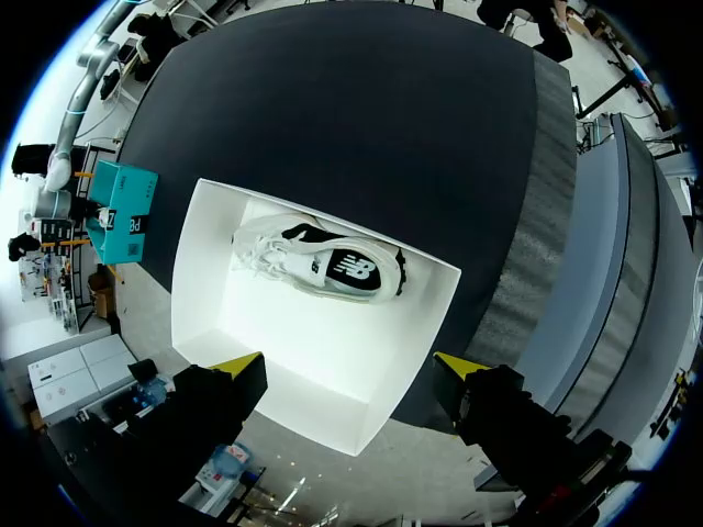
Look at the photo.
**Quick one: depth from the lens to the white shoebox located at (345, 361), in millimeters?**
About 400 millimeters from the camera.

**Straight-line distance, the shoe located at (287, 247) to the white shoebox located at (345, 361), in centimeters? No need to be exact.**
The distance is about 23 centimeters.

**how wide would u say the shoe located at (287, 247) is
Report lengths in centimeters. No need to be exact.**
I'd put it at 9 centimeters.

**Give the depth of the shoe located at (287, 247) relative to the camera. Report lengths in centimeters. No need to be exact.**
32 centimeters from the camera.

